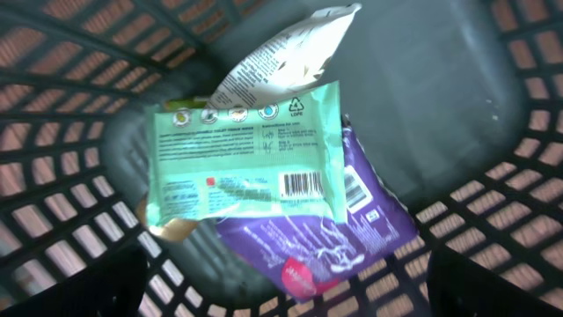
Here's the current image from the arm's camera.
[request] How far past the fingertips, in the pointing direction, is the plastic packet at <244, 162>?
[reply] 3.5in.
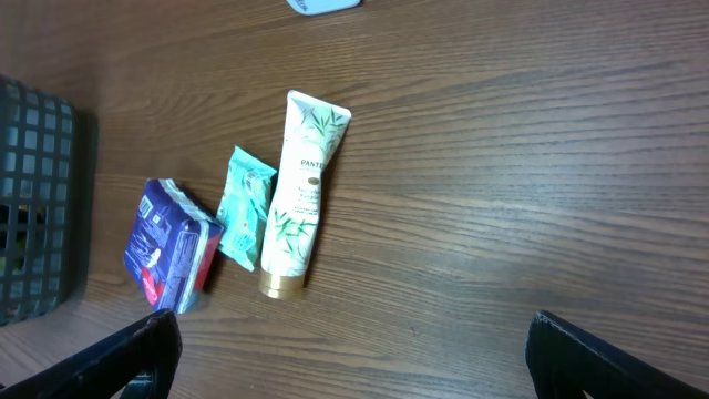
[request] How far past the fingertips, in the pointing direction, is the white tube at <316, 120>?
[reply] 11.6in.
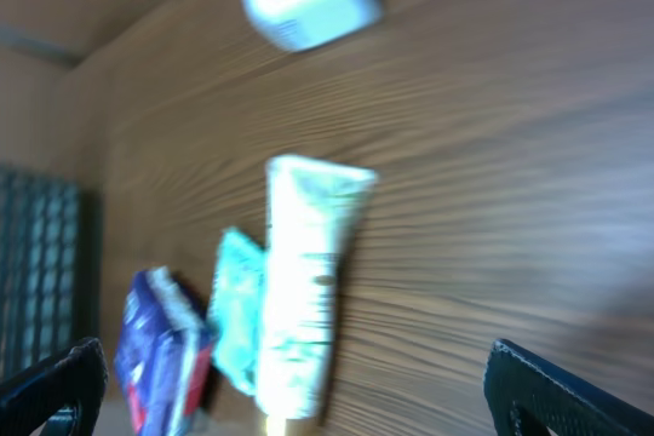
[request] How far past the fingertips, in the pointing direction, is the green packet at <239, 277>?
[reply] 8.8in.
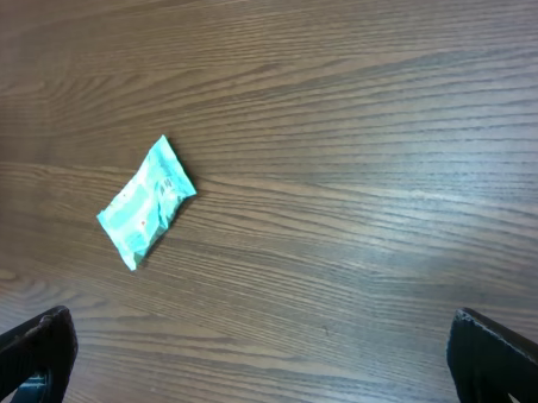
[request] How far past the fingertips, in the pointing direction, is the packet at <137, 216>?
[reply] 12.0in.
